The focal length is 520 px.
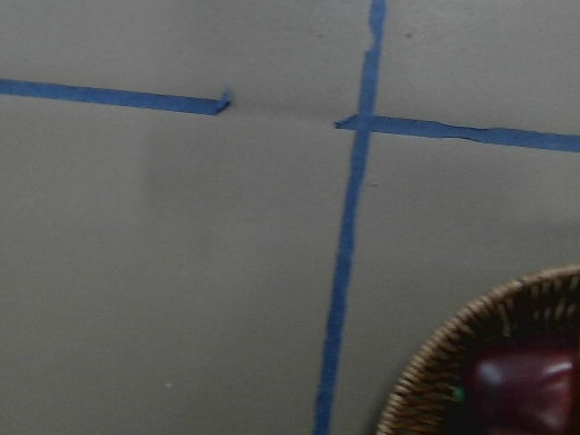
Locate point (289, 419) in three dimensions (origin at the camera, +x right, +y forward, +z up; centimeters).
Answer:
(0.0, 31.1, -11.8)

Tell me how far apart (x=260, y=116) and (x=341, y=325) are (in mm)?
136

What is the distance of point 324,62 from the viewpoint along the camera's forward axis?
1.048ft

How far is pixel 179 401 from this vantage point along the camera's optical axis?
31.7 centimetres

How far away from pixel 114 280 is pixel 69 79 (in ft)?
0.44

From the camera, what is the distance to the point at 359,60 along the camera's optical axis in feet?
1.04

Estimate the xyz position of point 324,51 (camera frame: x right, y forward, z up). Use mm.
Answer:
(21, 320, 103)

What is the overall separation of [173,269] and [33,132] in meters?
0.13

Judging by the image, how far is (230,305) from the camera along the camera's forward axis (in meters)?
0.32

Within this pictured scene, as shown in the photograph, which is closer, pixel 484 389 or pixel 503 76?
pixel 484 389

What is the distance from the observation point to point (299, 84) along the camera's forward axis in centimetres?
32.0

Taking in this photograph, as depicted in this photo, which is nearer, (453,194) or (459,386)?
(459,386)

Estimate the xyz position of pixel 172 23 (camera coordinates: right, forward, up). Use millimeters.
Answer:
(-76, 329, 124)

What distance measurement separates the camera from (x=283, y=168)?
31.8cm

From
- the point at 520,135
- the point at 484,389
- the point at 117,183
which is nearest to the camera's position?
the point at 484,389

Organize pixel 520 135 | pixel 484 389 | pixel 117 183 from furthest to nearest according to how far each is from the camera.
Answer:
pixel 117 183
pixel 520 135
pixel 484 389

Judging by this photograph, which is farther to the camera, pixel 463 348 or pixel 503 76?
pixel 503 76

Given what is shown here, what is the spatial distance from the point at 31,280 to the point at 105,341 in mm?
62

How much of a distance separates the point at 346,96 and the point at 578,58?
0.14 meters

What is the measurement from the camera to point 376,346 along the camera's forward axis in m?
0.31

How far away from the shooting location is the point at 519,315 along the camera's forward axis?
10.58 inches

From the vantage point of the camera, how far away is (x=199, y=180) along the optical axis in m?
0.32
